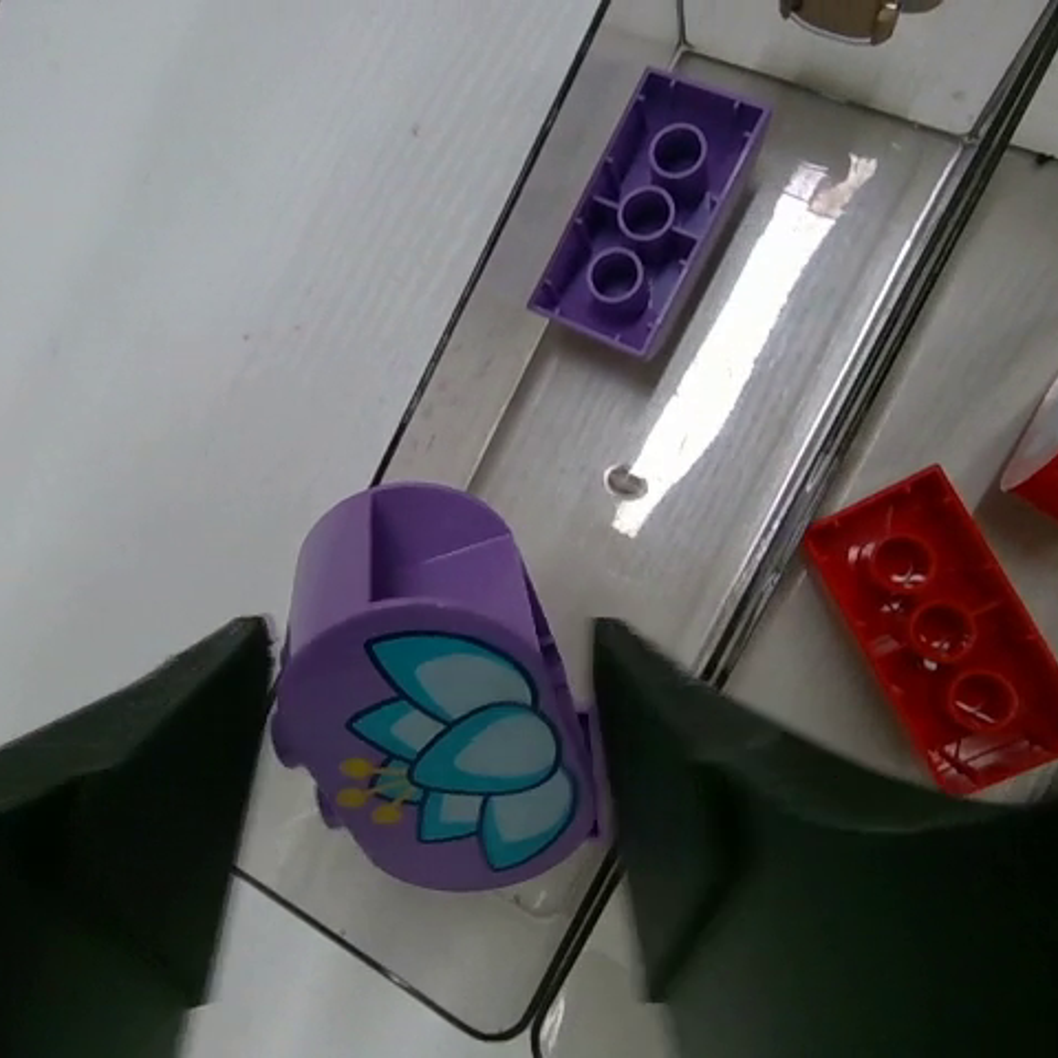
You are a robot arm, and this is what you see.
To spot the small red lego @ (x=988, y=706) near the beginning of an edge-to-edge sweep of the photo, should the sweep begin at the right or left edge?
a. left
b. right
b. right
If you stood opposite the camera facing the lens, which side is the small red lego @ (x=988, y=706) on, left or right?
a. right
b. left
b. left
